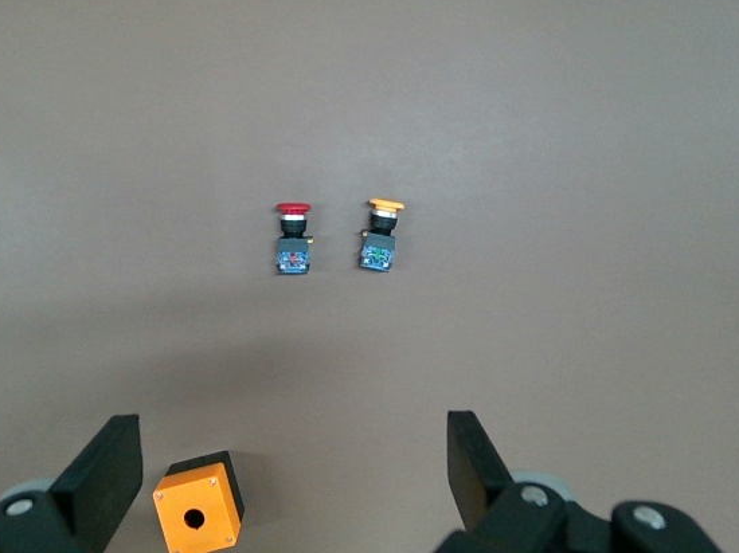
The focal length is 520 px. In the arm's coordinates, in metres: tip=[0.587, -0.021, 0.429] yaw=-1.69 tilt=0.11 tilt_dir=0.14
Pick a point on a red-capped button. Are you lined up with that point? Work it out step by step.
Red-capped button: at (288, 207)
Going straight down, the gripper lands at: (326, 279)
Error right in the image ≈ -0.040 m
Error up in the image ≈ 0.083 m
Image right, in the arm's axes = (cos(yaw), sin(yaw)) = (cos(-1.69), sin(-1.69)) = (-0.119, -0.993)
Image up, in the arm's axes = (-sin(yaw), cos(yaw)) = (0.993, -0.119)
Move = error right * image right + error up * image up = -0.040 * (-0.119, -0.993) + 0.083 * (0.993, -0.119) = (0.087, 0.030) m
Target = tip + move = (0.587, -0.021) + (0.087, 0.030) = (0.674, 0.009) m
Distance to move = sqrt(0.087^2 + 0.030^2) = 0.092 m
Lined up (within 0.02 m)? 0.092 >= 0.02, so no
